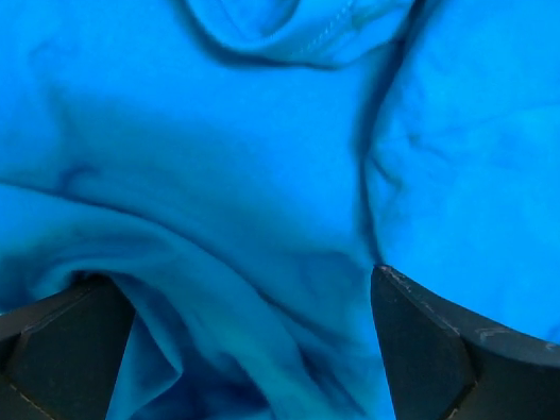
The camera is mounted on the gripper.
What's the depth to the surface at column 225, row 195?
Its depth is about 0.137 metres.
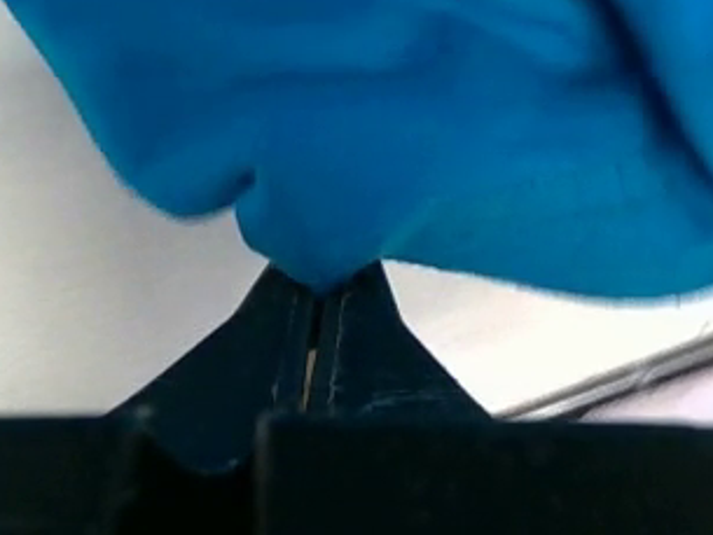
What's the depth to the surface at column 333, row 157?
Its depth is about 0.147 metres.
